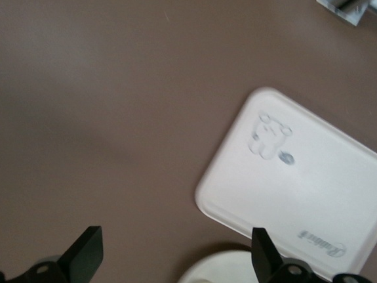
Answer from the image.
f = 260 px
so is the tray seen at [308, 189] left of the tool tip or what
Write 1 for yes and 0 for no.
0

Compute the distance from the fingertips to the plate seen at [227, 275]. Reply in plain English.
I'd put it at 0.291 m.

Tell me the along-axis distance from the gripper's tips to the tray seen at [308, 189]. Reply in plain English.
Approx. 0.247 m.

